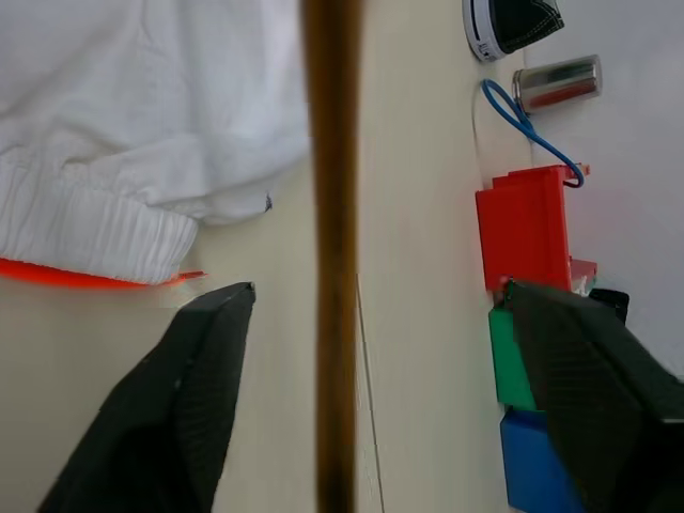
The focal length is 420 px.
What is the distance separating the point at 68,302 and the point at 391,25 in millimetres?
267

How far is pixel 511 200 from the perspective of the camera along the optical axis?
0.388m

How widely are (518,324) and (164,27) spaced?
6.18 inches

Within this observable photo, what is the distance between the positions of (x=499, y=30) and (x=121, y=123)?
0.364 m

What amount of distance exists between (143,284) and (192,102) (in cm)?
7.2

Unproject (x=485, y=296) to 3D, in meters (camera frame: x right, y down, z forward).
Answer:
(0.150, 0.041, 0.423)

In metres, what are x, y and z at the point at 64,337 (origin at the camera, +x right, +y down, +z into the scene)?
(-0.087, 0.026, 0.133)

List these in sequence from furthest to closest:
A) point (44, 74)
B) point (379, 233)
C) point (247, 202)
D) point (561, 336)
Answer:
point (379, 233) > point (247, 202) > point (44, 74) > point (561, 336)

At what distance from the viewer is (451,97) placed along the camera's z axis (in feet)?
1.224

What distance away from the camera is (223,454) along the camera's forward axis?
77 millimetres

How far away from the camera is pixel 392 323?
0.290 metres

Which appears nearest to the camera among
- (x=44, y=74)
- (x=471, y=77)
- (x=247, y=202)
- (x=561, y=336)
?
(x=561, y=336)

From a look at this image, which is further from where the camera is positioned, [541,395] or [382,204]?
[382,204]

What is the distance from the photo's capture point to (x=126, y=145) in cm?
14.1

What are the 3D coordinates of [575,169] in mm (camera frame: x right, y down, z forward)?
(252, -92, 442)

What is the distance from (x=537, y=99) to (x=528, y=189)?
17.6cm

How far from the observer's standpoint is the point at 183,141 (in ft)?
0.516

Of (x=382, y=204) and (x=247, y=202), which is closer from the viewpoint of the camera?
(x=247, y=202)

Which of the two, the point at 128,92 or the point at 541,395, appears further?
the point at 128,92

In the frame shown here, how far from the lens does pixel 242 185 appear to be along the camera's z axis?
176 mm

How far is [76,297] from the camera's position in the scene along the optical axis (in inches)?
5.35

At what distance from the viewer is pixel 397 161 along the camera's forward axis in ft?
0.970
